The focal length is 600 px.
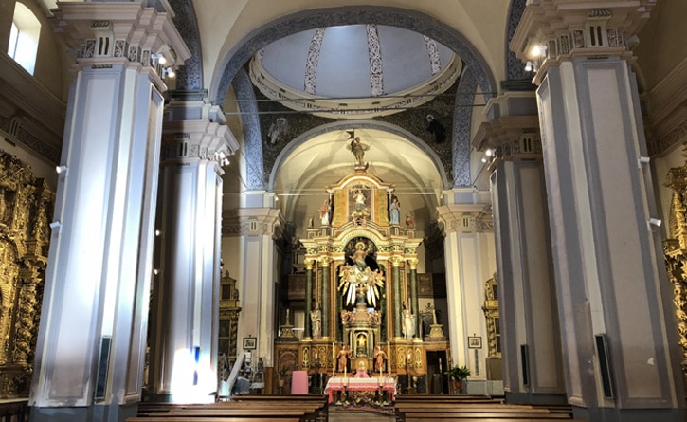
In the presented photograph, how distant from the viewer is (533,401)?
8406 mm

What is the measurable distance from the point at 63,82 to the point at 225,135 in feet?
9.33

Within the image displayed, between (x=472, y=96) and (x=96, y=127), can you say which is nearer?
(x=96, y=127)

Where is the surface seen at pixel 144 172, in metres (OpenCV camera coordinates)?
(-2.08, -0.41, 6.28)

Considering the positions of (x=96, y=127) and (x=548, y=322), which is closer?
(x=96, y=127)

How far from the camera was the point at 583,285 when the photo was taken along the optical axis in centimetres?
570

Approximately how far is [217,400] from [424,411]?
407 centimetres

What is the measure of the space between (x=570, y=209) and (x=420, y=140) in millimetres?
11613

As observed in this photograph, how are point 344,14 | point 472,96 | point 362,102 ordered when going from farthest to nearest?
point 362,102 → point 472,96 → point 344,14

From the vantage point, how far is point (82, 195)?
5988mm

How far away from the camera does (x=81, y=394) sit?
214 inches

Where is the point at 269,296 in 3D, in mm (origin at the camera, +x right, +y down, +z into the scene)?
(-2056, 2373, 16719)

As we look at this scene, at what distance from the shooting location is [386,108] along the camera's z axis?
1658cm

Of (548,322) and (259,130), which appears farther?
(259,130)

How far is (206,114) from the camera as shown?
9.95 meters

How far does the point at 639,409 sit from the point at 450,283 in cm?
1129

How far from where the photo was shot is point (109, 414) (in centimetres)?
552

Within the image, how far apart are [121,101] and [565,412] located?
229 inches

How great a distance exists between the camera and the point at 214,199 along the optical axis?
9.90m

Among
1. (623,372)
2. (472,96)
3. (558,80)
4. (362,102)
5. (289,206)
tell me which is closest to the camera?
(623,372)

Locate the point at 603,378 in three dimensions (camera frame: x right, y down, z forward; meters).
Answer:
(2.34, 1.51, 5.41)

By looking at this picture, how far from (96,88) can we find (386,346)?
1397 centimetres

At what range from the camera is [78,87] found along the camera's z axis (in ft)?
20.7
